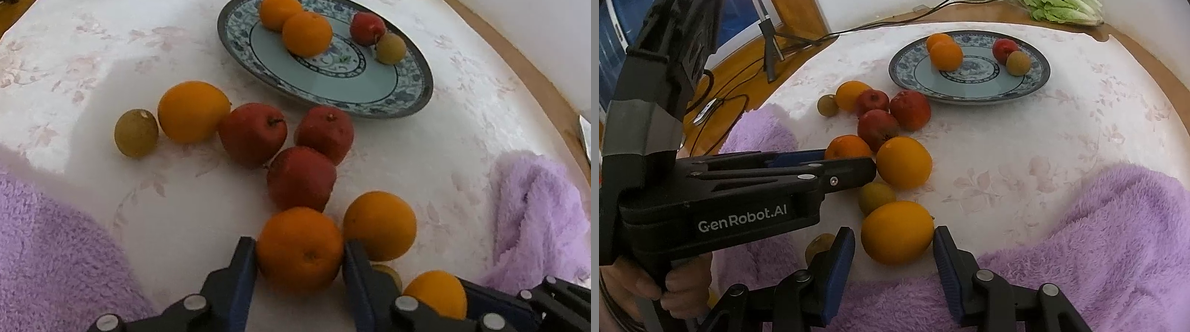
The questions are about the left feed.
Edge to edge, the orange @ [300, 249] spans 0.033 m.
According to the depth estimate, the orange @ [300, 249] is 0.104 m from the camera.
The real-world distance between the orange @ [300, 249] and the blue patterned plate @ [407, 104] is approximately 0.143 m.
